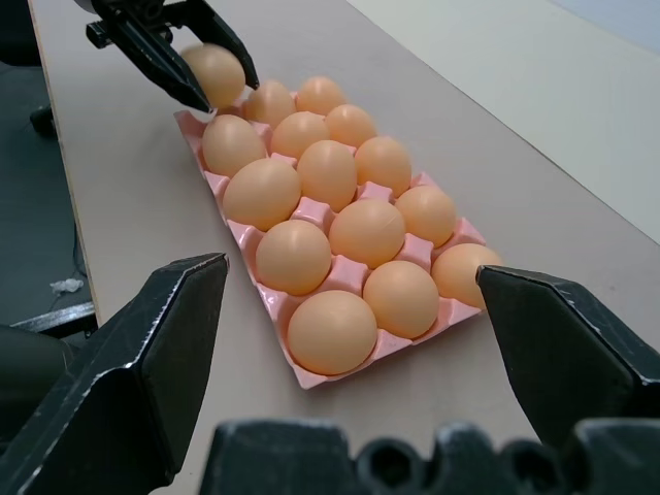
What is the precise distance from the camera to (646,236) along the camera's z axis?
30.3cm

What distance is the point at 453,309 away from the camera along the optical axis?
0.21 m

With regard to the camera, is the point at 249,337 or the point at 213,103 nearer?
the point at 249,337

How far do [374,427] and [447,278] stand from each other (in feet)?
0.28

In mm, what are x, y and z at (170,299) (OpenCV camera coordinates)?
(-26, 9, 68)

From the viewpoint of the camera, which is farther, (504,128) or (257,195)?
(504,128)

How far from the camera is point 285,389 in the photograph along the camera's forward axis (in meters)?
0.20

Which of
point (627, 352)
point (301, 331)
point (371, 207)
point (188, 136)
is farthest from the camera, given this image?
point (188, 136)

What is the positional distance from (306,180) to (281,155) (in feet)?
0.13

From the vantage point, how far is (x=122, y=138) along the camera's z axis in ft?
1.05

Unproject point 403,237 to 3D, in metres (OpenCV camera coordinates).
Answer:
(0.045, -0.005, 0.232)

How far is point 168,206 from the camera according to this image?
276mm

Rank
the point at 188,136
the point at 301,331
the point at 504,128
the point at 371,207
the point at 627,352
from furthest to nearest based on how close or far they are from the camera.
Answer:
the point at 504,128, the point at 188,136, the point at 371,207, the point at 301,331, the point at 627,352

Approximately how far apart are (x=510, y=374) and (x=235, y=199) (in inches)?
7.04

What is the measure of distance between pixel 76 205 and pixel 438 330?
23.8 cm

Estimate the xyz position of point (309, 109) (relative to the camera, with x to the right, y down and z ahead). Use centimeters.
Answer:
(-1.2, -11.0, 32.6)

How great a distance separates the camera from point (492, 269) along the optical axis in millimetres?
98

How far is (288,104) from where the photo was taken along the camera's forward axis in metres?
0.31

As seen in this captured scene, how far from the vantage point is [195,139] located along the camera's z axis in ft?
0.93

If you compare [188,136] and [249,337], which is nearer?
[249,337]

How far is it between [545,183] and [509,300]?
0.977 feet

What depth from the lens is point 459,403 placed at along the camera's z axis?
0.669 ft

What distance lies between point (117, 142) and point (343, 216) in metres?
0.20
